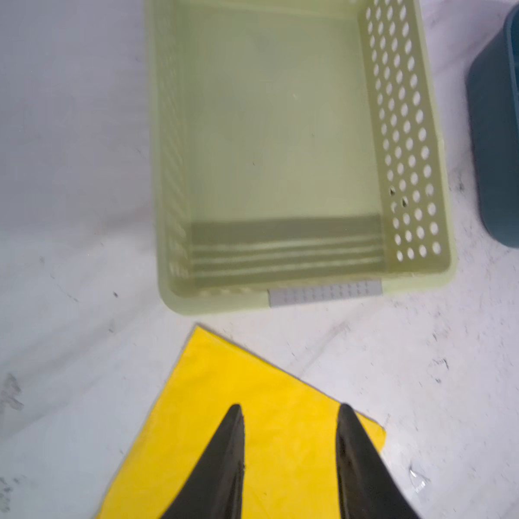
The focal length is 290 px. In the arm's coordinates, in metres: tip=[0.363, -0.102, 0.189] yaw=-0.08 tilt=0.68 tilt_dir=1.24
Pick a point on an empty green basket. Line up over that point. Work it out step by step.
Empty green basket: pixel (407, 134)
Where the gripper would land: (253, 355)
Error right in the picture ≈ 0.129 m
Error up in the picture ≈ 0.178 m
Picture right, in the arm's axes = (cos(yaw), sin(yaw)) = (cos(-0.08), sin(-0.08)) = (0.997, -0.080)
Picture up, in the arm's axes = (-sin(yaw), cos(yaw)) = (0.080, 0.997)
Move = error right * picture right + error up * picture up = 0.129 * (0.997, -0.080) + 0.178 * (0.080, 0.997) = (0.143, 0.167) m
Goal = tip + move = (0.363, -0.102) + (0.143, 0.167) = (0.506, 0.065) m
Distance to move = sqrt(0.143^2 + 0.167^2) = 0.220 m
Lined up before the move (within 0.02 m)? 0.220 >= 0.02, so no
